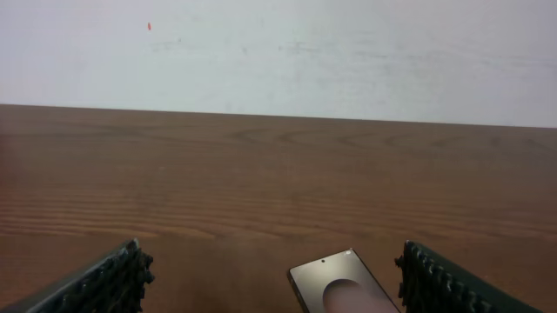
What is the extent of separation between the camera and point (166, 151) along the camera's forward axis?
0.46 meters

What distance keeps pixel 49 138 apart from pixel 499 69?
2.913ft

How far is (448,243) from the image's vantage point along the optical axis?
332 millimetres

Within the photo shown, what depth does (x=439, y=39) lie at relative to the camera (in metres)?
0.56

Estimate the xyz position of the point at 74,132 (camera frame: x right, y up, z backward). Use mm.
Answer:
(-365, 43, -496)

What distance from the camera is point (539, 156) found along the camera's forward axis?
0.55m

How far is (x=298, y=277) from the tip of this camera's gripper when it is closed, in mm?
195

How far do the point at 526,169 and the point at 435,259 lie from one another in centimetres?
58.0

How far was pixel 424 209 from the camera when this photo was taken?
0.38m

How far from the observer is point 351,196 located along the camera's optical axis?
1.302 feet

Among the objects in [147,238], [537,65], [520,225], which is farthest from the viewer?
[537,65]

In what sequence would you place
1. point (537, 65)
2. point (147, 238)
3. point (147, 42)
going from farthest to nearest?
point (537, 65), point (147, 42), point (147, 238)

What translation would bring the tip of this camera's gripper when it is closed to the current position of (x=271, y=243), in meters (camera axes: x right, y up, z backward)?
(-0.009, -0.063, -0.220)

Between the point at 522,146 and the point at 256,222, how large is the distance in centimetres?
59.5

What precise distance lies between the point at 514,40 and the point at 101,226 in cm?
79.8

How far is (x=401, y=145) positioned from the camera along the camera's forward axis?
543 millimetres

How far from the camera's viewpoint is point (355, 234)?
0.34m

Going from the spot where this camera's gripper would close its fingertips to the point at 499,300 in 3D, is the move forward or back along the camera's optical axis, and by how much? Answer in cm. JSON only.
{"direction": "back", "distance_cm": 3.7}

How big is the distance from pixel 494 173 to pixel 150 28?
2.190 feet

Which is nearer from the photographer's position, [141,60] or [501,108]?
[141,60]

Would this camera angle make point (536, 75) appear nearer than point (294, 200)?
No

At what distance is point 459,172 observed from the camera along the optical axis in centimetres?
47.5

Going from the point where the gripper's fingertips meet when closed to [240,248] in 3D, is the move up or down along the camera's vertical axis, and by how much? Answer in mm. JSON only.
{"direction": "down", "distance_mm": 65}

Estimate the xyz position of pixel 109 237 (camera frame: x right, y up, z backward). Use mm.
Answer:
(-185, -88, -303)

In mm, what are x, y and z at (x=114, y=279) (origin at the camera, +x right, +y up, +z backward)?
(-45, -33, -75)

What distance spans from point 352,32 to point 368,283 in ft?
1.51

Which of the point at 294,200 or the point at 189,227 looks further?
the point at 294,200
